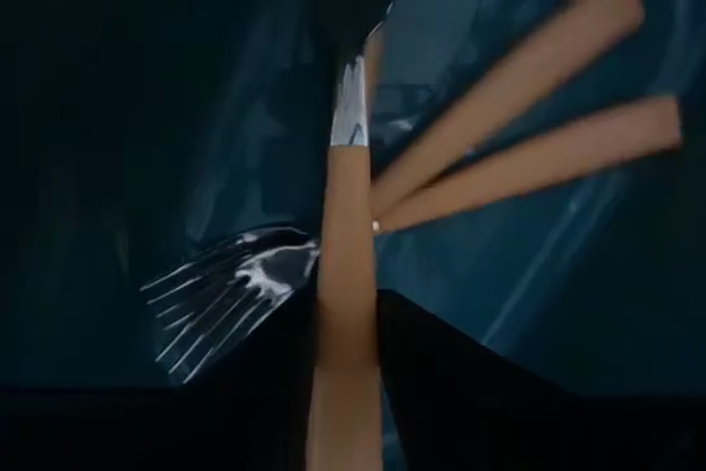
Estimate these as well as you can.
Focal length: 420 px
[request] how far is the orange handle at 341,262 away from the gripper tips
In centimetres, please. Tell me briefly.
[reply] Straight-line range from the fingertips to the orange handle at 341,262: 1.6 centimetres.
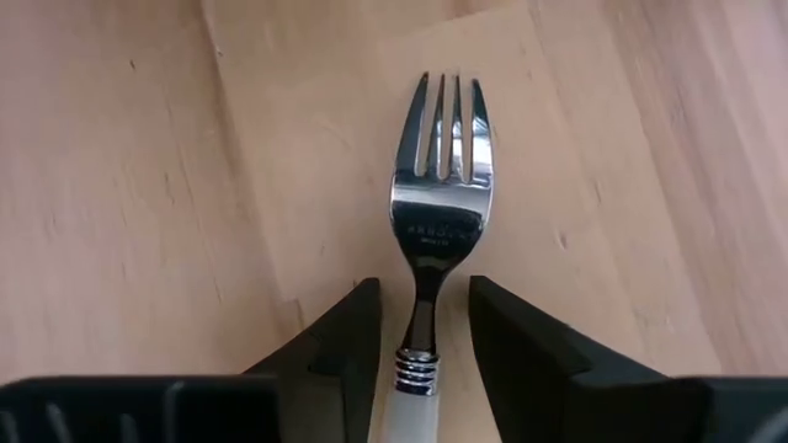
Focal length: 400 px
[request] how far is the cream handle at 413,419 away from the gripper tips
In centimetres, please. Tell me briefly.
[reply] Straight-line range from the fingertips to the cream handle at 413,419: 3.4 centimetres.
